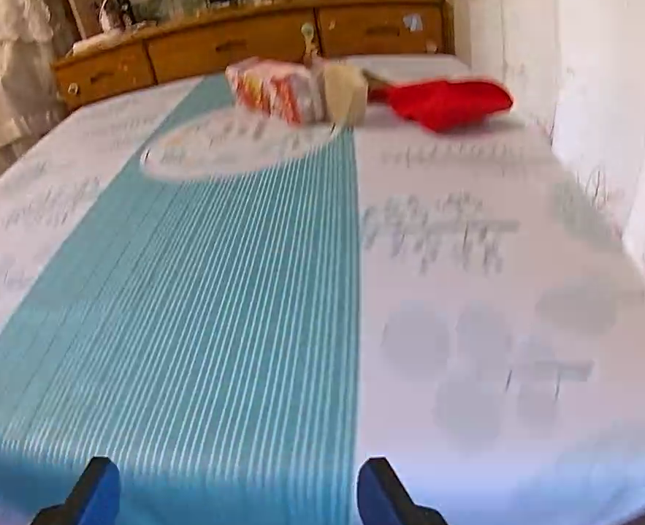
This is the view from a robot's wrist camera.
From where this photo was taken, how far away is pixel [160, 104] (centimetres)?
59.3
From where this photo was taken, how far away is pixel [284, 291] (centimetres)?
24.2
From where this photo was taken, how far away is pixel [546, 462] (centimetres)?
15.1
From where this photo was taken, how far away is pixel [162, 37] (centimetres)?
112.8
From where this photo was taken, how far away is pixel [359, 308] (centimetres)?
22.7
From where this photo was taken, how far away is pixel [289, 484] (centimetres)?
15.6
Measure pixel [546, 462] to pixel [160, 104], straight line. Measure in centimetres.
62.6
